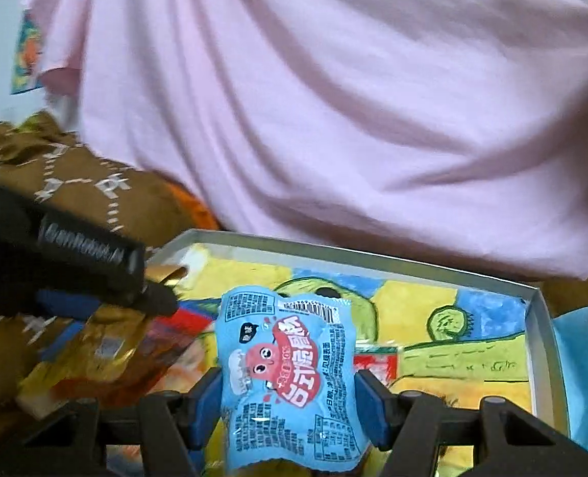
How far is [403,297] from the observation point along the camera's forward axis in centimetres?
31.7

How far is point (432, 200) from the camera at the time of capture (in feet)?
1.241

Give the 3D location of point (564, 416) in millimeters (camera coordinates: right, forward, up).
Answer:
(165, 166, -101)

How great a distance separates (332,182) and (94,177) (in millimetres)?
245

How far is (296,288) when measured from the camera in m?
0.343

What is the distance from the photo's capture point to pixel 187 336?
0.276 metres

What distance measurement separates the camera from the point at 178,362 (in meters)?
0.235

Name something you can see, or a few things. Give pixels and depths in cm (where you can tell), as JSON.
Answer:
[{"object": "tray", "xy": [537, 341], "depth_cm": 24.6}, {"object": "gold packet", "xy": [108, 341]}]

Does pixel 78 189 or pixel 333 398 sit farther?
pixel 78 189

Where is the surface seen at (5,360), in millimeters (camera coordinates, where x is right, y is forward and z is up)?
(-223, 217, -86)

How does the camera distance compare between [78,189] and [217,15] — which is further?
[217,15]

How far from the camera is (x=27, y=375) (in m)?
0.221

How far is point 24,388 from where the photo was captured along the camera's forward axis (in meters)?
0.203

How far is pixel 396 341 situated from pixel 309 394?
176mm

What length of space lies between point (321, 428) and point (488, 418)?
0.061m

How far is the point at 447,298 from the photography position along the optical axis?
0.307 metres

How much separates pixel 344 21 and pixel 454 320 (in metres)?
0.350

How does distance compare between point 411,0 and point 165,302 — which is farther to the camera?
point 411,0
